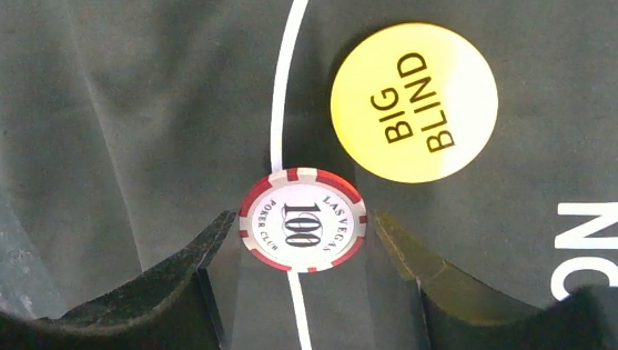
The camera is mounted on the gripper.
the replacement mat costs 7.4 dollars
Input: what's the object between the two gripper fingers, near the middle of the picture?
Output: it's a red and white poker chip marked 100.
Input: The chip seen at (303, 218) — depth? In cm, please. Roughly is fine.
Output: 15
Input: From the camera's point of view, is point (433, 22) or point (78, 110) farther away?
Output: point (78, 110)
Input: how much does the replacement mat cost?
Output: the replacement mat costs 7.4 dollars.
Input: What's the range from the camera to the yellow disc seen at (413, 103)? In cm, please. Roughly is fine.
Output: 15
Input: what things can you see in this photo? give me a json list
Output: ["red and white poker chip", "yellow big blind button", "dark mat with white markings", "gripper fingers"]
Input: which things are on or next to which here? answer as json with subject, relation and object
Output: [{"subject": "poker chip", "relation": "on", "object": "dark mat"}, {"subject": "big blind button", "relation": "on", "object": "dark mat"}, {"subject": "poker chip", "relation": "next to", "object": "big blind button"}]
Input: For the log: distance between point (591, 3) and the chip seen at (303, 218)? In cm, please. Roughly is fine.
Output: 10
